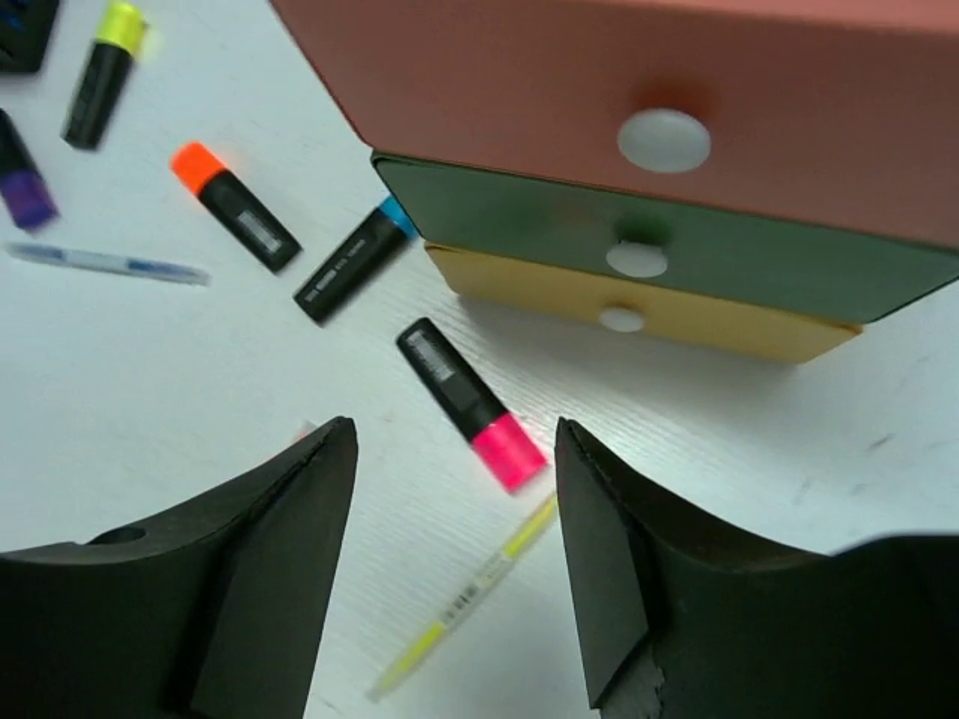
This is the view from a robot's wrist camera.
In this picture, how far from the camera is the white knob at [664, 141]?
a. 135mm
b. 65mm
c. 94mm
a

Is the separation between the green drawer at [844, 276] and the tool tip below 300mm?
a. No
b. Yes
b

Measure the sideways offset of the pink highlighter from the jaws.
Right by 4mm.

What distance lies between the thin yellow pen and the tips of the gripper?
a. 305mm
b. 50mm
c. 92mm
d. 167mm
d

Side offset from my fingertips to the orange drawer at [624, 306]?
a. right by 74mm
b. left by 74mm
a

For the white knob at [664, 141], what's the left/right correction for the gripper?
a. right by 49mm
b. left by 49mm
a

